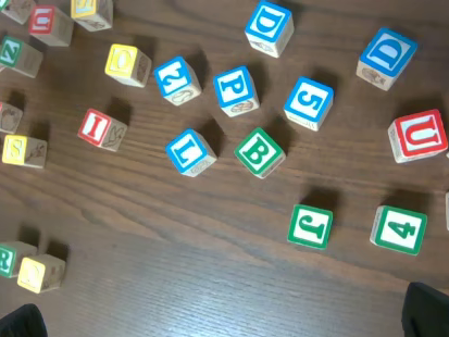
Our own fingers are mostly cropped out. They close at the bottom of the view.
TCP lateral offset to the yellow block at pixel [122, 53]: 3.4 inches left
EE vertical move in image to aim at the yellow block at pixel [122, 53]: up
the blue-framed cube at pixel [310, 101] from fingertips, gripper axes: 3.0 inches right, 0.9 inches up, 8.4 inches forward
depth at the yellow block at pixel [122, 53]: 13.2 inches
